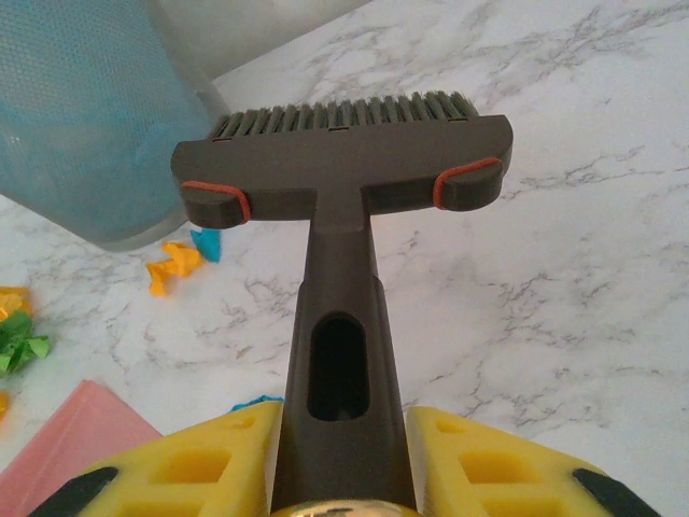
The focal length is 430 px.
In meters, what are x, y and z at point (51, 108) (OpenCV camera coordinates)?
(-0.207, -0.108, 0.296)

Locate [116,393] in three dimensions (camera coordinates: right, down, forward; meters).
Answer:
(-0.186, 0.108, 0.344)

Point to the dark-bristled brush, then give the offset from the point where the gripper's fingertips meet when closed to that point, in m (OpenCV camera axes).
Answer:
(339, 162), offset (-0.002, -0.074, 0.068)

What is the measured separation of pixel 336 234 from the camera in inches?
4.92

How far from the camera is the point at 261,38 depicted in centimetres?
53.8

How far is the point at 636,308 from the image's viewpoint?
23.8cm

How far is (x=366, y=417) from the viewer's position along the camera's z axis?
0.254 ft

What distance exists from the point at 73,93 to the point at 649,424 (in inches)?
16.12

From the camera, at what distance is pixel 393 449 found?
7.3 centimetres

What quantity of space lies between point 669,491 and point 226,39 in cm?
59.4

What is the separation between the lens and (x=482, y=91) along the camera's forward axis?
36.5 cm

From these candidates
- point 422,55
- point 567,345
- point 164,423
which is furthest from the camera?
point 422,55

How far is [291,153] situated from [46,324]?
15.32 inches

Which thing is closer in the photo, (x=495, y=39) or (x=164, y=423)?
(x=164, y=423)

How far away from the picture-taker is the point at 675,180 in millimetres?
266

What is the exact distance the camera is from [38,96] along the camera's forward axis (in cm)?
28.7

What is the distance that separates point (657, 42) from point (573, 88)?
7.0cm

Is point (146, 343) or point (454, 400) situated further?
point (146, 343)
